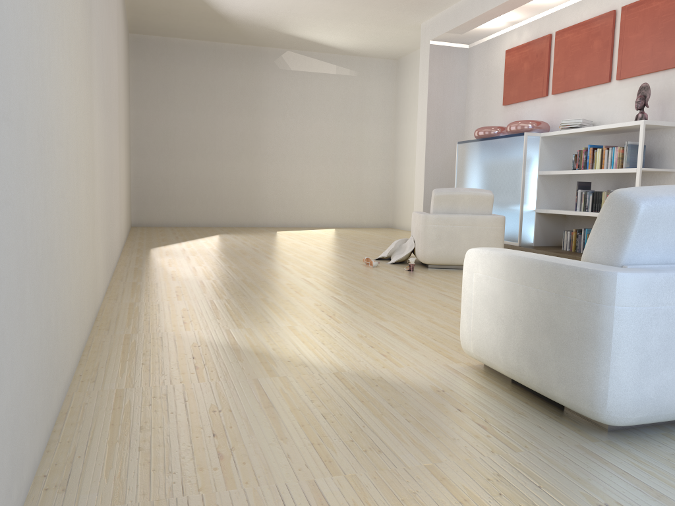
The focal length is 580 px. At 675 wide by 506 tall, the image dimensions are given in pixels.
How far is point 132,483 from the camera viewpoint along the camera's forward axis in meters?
1.58

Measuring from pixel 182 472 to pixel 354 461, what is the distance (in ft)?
1.64

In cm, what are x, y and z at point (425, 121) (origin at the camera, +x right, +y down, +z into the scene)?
(145, -216, 960)

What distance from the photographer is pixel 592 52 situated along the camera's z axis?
6.92 meters

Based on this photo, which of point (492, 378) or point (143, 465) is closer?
point (143, 465)

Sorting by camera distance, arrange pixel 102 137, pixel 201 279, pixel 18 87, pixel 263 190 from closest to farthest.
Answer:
pixel 18 87
pixel 102 137
pixel 201 279
pixel 263 190

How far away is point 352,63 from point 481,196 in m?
7.06

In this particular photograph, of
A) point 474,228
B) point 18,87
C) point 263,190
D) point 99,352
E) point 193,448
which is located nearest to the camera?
point 18,87

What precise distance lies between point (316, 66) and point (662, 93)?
736 centimetres

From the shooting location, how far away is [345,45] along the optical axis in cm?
1128

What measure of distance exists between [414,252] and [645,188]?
4.56m

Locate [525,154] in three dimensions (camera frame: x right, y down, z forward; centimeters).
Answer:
(229, -120, 714)

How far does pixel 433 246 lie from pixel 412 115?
6.28 meters

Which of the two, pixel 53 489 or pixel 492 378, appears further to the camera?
pixel 492 378

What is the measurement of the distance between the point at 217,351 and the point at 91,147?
1.42m

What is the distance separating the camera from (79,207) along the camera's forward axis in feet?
8.92

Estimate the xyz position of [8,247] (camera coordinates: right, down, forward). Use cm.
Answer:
(-75, -1, 134)

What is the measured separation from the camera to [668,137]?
5.97 meters

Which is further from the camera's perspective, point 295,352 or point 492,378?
point 295,352

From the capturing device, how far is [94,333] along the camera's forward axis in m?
3.17

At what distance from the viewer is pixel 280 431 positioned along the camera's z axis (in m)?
1.95

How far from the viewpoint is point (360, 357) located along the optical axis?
9.30ft

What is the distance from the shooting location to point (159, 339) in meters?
3.06
